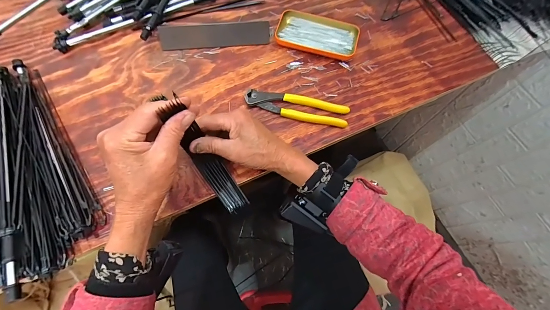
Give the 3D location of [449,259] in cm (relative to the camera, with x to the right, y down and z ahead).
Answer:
(19.4, 11.6, 29.0)

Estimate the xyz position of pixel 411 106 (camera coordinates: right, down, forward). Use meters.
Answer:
(0.233, -0.083, 0.444)

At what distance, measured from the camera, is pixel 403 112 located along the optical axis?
441 millimetres

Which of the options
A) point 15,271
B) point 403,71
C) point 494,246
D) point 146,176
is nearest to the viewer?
point 146,176

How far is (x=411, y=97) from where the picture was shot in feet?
1.475

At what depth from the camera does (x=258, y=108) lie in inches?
16.78

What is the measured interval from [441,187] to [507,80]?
0.515 m

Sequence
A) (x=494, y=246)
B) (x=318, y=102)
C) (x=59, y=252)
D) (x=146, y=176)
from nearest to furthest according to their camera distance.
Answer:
(x=146, y=176)
(x=59, y=252)
(x=318, y=102)
(x=494, y=246)

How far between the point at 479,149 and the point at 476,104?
15.7 cm

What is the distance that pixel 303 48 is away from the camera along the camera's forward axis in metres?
0.478

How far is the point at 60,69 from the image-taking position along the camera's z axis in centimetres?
44.9

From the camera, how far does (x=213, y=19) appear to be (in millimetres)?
500

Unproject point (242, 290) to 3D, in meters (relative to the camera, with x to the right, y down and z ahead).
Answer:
(-0.126, 0.528, 1.001)

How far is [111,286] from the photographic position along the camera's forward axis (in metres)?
0.246

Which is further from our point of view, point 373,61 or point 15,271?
point 373,61

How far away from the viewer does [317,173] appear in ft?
1.096

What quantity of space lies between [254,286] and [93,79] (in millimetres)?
895

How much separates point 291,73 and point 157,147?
28.0 centimetres

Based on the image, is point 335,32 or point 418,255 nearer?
point 418,255

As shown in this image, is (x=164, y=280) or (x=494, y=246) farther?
(x=494, y=246)

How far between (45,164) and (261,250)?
2.825 ft

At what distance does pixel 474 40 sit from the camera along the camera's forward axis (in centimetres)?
52.5

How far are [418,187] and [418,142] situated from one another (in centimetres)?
21.7
